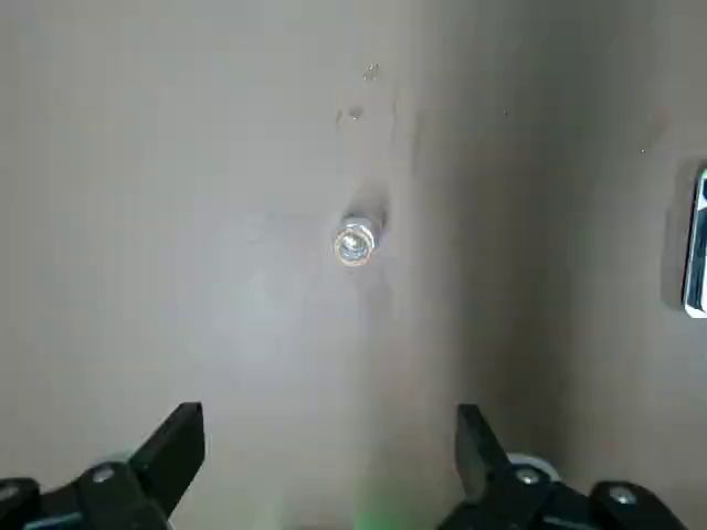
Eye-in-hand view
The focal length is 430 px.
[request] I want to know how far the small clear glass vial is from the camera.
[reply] That's 570 mm.
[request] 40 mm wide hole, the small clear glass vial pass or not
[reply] Nope
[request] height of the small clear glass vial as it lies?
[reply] It's 29 mm tall.
